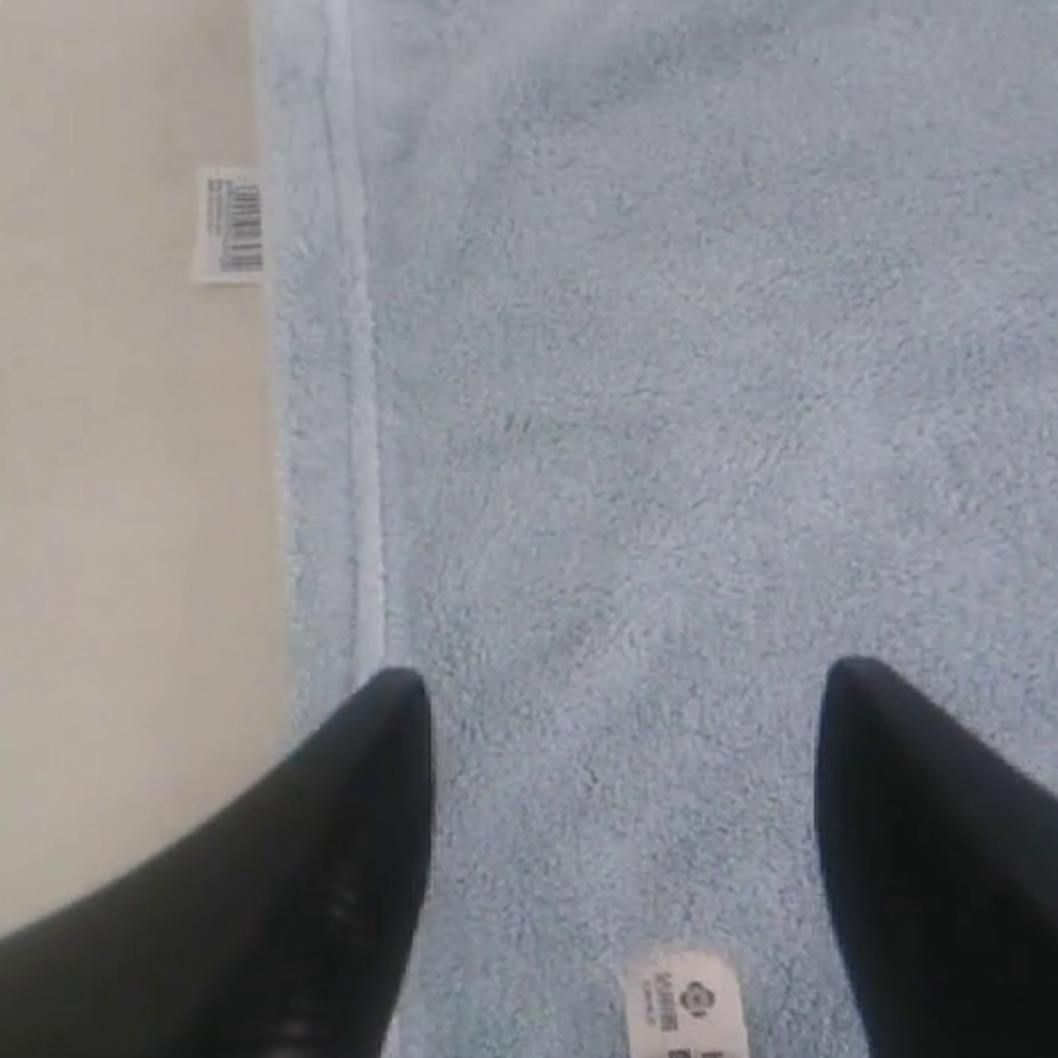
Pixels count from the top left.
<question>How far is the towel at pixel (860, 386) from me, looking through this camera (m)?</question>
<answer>About 0.226 m from the camera.</answer>
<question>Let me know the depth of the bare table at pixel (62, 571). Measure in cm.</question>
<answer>It's about 25.7 cm away.</answer>
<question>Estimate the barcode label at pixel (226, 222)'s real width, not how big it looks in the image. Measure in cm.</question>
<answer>My estimate is 1.6 cm.</answer>
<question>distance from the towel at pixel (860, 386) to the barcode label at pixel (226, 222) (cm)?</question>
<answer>15.8 cm</answer>
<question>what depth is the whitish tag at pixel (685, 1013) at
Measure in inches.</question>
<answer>8.0 in or so.</answer>
